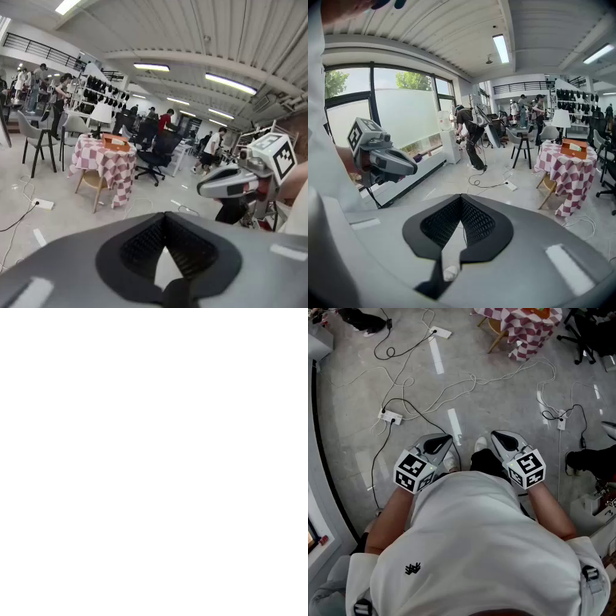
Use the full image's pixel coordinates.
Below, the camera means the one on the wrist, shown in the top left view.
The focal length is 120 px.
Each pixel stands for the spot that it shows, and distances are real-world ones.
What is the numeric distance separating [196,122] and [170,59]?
10.276 ft

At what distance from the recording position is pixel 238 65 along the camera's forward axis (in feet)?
5.770

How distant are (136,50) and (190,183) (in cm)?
393.0

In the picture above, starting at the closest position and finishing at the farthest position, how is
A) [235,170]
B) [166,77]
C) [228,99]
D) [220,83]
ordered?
1. [235,170]
2. [220,83]
3. [228,99]
4. [166,77]

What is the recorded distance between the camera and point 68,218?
0.940 m

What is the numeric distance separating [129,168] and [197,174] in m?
2.954

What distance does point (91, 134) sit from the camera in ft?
3.912

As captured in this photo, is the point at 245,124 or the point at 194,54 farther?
the point at 245,124

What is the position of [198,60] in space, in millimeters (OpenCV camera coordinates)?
(936, -2024, 2128)

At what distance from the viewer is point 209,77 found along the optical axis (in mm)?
2337

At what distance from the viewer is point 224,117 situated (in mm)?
4657

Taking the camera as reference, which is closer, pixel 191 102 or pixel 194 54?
pixel 194 54

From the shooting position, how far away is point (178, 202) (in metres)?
1.846

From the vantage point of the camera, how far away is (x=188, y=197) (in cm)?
209.2

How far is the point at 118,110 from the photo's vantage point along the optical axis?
452.6 centimetres

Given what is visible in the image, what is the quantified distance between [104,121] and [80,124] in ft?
3.601

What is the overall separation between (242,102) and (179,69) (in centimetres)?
234.1

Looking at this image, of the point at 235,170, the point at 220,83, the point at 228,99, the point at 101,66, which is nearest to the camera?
the point at 235,170

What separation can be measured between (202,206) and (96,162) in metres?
1.854

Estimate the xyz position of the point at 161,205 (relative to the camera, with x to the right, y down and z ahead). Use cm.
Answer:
(10.5, 74.3, 164.7)

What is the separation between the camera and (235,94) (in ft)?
10.317

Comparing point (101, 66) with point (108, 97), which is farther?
point (101, 66)

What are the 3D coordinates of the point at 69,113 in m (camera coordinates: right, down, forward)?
(-1.851, -0.876, 2.260)
